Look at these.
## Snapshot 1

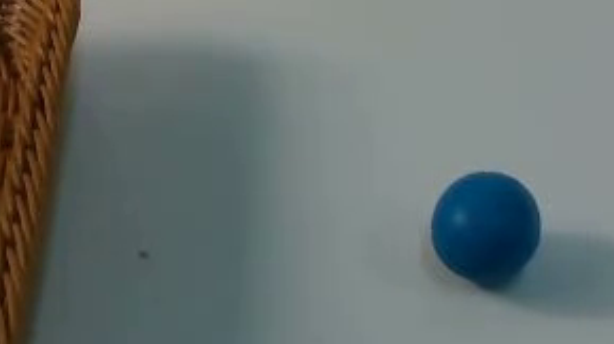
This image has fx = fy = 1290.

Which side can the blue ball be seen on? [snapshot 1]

right

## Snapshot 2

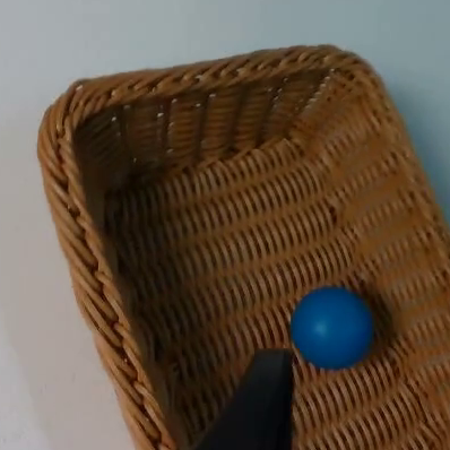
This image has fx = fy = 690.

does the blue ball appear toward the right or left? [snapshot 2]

right

